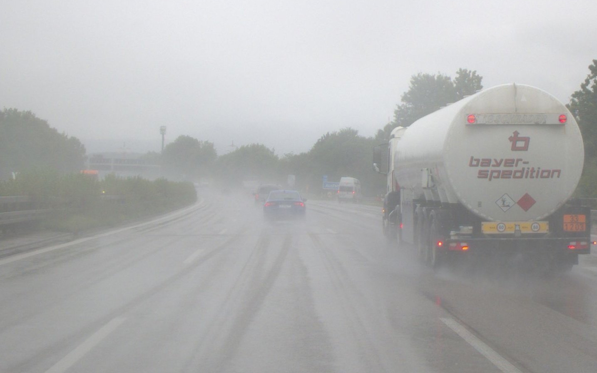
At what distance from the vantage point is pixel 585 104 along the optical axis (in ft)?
75.6

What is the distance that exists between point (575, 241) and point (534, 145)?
1.69 meters

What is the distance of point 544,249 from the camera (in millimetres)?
22869

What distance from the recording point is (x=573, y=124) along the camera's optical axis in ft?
75.5

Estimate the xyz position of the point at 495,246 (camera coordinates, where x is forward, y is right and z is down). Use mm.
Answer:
(23173, 3210, 975)

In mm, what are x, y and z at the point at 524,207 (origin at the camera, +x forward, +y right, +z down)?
(23156, 3680, 343)

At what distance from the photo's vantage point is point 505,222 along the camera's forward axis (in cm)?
2323

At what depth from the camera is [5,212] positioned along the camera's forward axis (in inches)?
1715

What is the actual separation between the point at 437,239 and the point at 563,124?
2751 millimetres

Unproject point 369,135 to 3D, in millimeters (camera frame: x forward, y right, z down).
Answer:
(23286, 1167, -828)

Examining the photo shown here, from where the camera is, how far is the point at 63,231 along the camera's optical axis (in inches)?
1743

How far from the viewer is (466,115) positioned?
23.2m

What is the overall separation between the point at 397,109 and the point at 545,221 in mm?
3006

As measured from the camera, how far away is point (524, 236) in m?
23.2

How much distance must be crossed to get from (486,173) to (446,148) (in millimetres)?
775

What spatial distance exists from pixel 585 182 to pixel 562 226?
0.80 metres

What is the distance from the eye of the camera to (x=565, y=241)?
75.9 feet

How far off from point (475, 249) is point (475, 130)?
1960 mm
